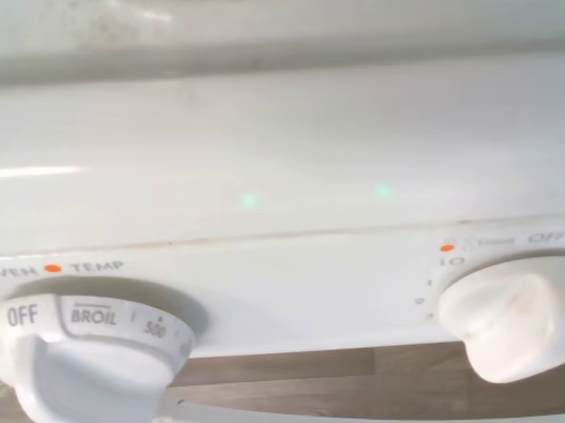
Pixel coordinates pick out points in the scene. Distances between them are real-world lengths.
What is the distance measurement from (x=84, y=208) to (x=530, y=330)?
120mm

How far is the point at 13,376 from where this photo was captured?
174mm

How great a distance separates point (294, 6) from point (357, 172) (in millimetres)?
44

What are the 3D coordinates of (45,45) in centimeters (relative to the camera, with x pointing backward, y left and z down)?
(-15.7, 5.6, -3.9)

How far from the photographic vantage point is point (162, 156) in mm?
144

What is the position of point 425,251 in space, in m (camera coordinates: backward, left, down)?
(-0.174, -0.039, 0.011)

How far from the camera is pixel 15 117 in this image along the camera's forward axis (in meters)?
0.145

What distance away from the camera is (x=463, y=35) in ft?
0.509

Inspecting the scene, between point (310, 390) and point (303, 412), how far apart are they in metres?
0.037

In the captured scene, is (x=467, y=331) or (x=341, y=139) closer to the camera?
(x=341, y=139)

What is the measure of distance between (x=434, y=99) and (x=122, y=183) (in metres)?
0.072

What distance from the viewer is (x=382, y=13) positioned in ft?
0.512

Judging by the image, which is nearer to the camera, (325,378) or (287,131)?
(287,131)

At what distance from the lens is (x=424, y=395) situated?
3.395 ft

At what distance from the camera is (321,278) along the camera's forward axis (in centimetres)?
18.6

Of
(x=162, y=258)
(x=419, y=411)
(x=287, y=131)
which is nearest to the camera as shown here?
(x=287, y=131)

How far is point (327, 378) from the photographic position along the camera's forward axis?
1.044m

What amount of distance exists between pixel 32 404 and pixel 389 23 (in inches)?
5.21

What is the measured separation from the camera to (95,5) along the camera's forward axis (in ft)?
0.517

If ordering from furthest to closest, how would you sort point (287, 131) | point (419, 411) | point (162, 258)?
point (419, 411)
point (162, 258)
point (287, 131)

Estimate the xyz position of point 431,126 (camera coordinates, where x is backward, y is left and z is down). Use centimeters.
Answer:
(-14.3, -3.3, -1.9)

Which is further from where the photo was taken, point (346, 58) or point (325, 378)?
point (325, 378)

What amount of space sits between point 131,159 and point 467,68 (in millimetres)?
77
